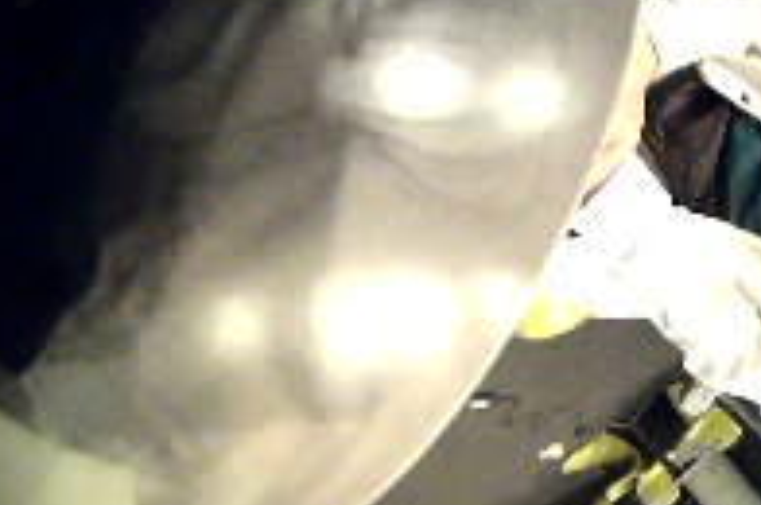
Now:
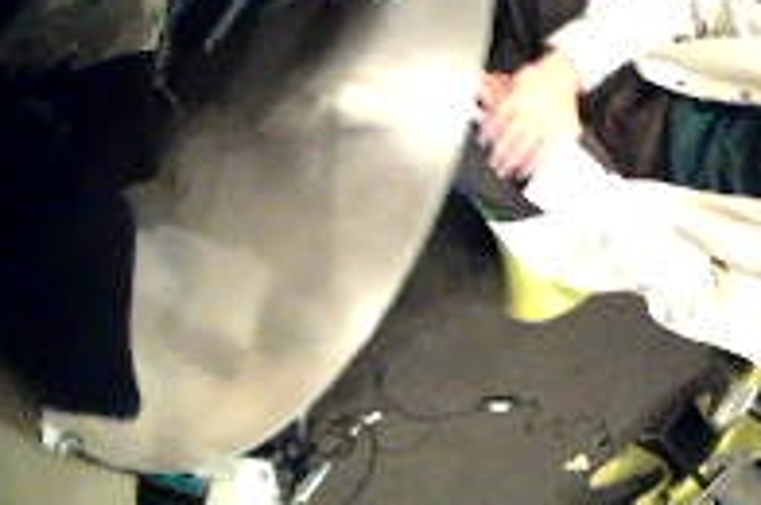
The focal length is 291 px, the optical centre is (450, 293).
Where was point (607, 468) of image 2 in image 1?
[580, 454]
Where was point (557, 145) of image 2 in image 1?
[620, 157]
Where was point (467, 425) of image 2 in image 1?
hidden
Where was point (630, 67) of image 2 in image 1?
[694, 68]
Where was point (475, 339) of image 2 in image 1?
hidden
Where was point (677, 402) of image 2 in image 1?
[649, 391]
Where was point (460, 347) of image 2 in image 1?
hidden
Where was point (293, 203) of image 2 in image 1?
[194, 348]
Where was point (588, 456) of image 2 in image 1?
[562, 444]
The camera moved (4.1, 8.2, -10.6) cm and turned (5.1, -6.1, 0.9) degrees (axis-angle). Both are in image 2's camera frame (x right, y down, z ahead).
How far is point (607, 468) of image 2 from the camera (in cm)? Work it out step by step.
Match in image 1: (580, 454)
Lens distortion: too large to triangulate
Depth ≈ 198.5 cm
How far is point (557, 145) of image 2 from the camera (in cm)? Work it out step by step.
Match in image 1: (620, 157)
Lens distortion: too large to triangulate
Depth ≈ 31.8 cm
